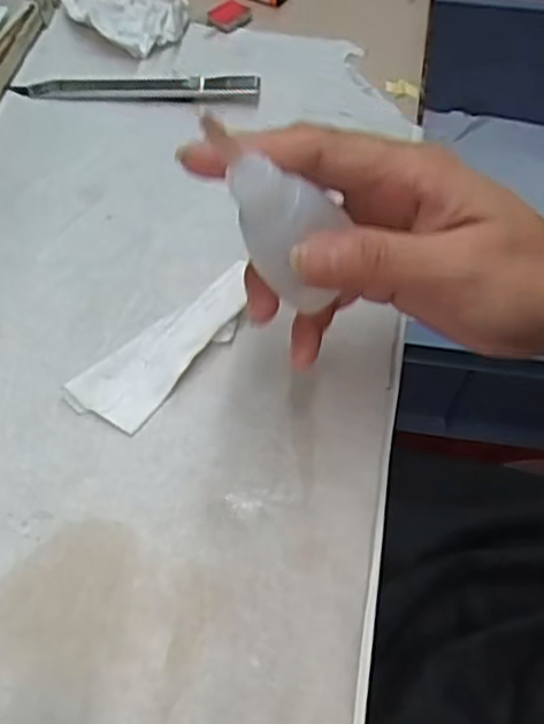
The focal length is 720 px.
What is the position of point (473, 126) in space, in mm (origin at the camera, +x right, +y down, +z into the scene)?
(200, -233, 762)

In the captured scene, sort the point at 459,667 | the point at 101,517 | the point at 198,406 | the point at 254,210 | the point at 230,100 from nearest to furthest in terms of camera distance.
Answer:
the point at 254,210
the point at 101,517
the point at 198,406
the point at 459,667
the point at 230,100

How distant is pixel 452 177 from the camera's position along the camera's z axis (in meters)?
0.234

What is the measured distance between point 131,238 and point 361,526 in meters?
0.174

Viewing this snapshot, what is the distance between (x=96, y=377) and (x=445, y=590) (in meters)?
0.202

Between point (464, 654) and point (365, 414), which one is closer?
point (365, 414)

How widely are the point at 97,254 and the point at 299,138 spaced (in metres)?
0.144

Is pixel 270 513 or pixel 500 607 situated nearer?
pixel 270 513

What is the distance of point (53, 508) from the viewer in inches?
10.17

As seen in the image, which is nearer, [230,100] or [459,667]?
[459,667]

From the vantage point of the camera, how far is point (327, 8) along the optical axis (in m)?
0.494

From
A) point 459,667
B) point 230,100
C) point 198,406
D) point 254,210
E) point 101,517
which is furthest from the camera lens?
point 230,100

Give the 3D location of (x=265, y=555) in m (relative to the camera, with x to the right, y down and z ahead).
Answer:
(-0.002, 0.069, 0.251)

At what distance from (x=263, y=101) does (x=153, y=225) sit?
10.7cm

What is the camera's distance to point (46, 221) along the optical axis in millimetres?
346

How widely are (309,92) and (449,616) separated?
28.1 centimetres

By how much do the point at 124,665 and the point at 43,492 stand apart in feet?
0.239

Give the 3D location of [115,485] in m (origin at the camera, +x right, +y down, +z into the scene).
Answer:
(-0.059, 0.047, 0.267)

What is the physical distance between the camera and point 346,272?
233 mm

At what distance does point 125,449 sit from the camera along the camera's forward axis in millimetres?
276

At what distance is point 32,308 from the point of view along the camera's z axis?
31.6 cm

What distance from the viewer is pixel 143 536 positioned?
253mm

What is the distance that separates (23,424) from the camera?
0.280 m
